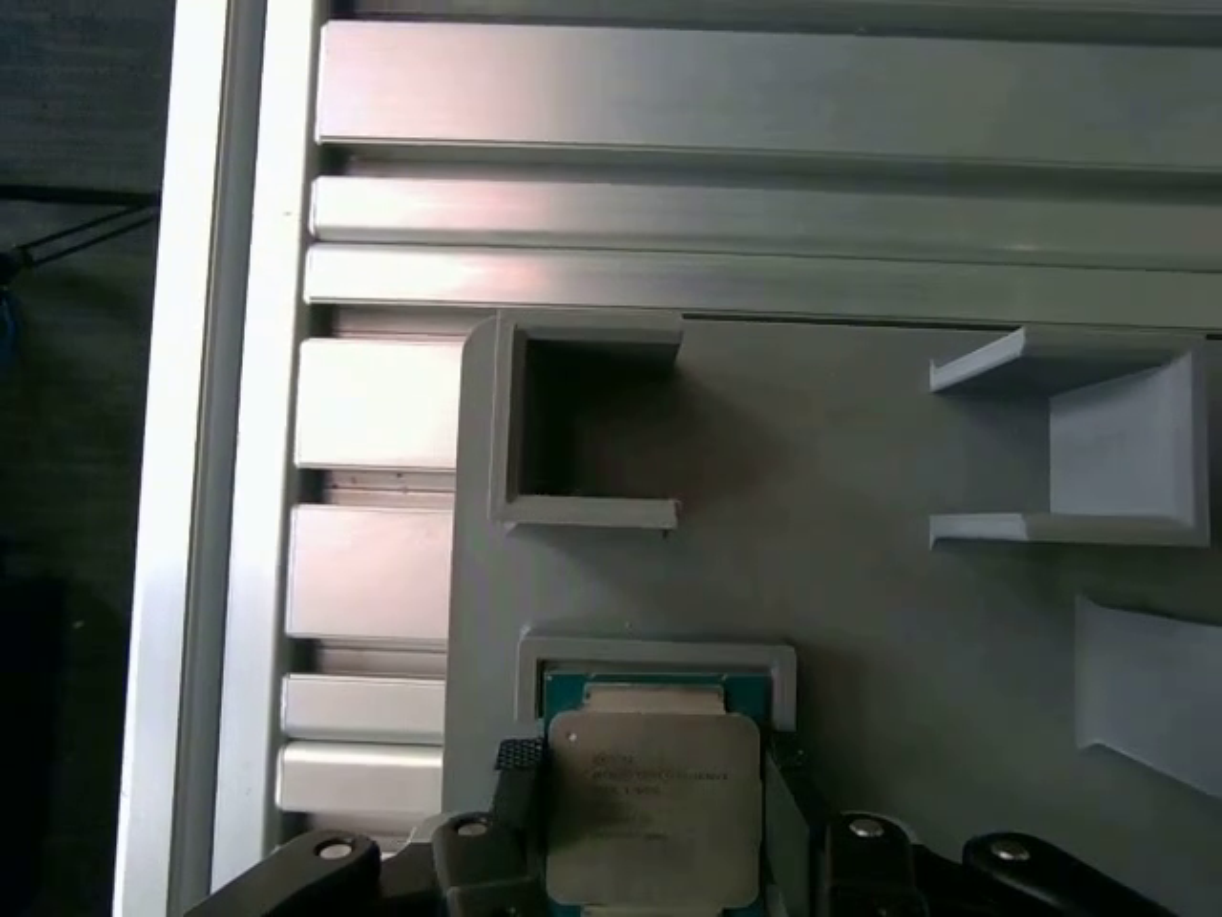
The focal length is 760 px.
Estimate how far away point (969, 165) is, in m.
0.179
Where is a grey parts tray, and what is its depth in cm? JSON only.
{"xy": [808, 453], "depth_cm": 16.8}
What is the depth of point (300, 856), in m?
0.102
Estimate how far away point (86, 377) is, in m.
1.028
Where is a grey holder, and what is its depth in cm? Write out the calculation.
Position in the image: (1121, 392)
Edge pixels: (1069, 331), (1069, 541)
Size in the image = 541 - 331 = 210 px
Physical size ≈ 3.7 cm
Distance from the camera = focal length * physical size / size in the image = 760 * 3.7 / 210 = 13.4 cm
